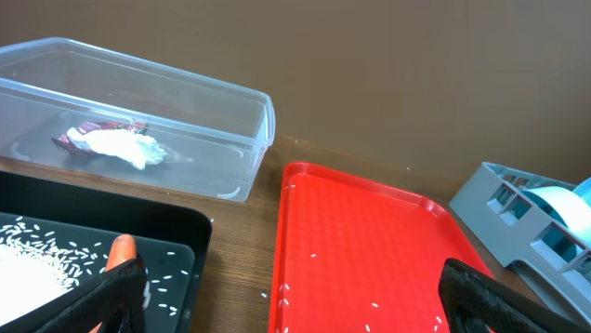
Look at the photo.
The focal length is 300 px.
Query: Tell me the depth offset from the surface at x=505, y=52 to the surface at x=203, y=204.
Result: about -169 mm
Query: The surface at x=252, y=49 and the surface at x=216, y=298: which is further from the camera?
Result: the surface at x=252, y=49
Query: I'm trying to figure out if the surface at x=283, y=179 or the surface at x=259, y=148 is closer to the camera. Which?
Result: the surface at x=259, y=148
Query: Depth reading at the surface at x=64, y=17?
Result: about 496 mm
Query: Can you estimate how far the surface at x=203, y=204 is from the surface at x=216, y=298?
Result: about 128 mm
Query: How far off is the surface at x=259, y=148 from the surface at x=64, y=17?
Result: about 439 mm
